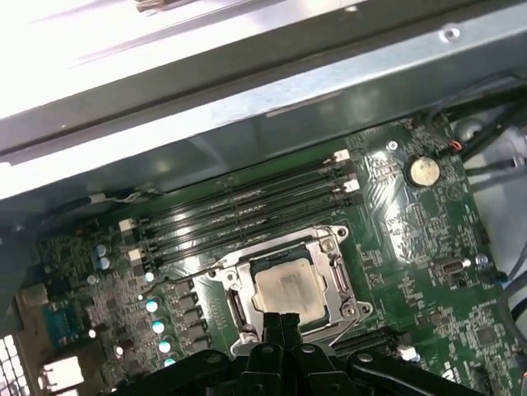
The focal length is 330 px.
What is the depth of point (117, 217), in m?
0.228
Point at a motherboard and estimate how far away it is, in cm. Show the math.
Location: (354, 233)
Opposite edges: (96, 352), (490, 248)
Apparent span = sqrt((490 - 96)**2 + (352 - 248)**2) = 407 px
True span ~ 28.3 cm
Distance = focal length * true span / apparent span = 330 * 28.3 / 407 = 22.9 cm
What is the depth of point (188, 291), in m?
0.222
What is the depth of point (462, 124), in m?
0.242
